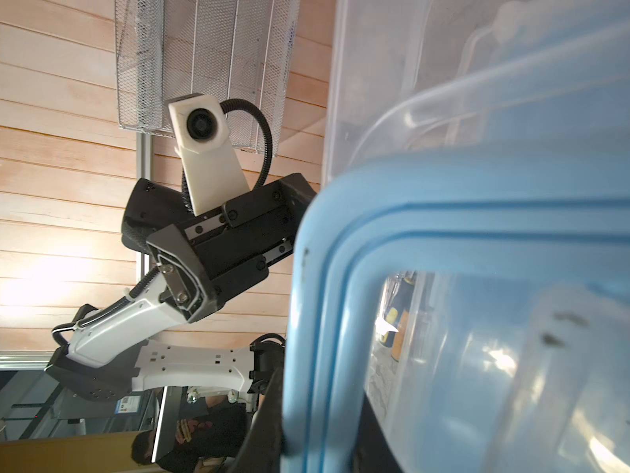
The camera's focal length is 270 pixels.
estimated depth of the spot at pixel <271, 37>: 512 mm
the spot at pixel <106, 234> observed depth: 657 mm
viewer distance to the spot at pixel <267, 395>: 71 mm
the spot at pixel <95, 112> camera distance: 577 mm
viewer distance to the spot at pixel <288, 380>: 64 mm
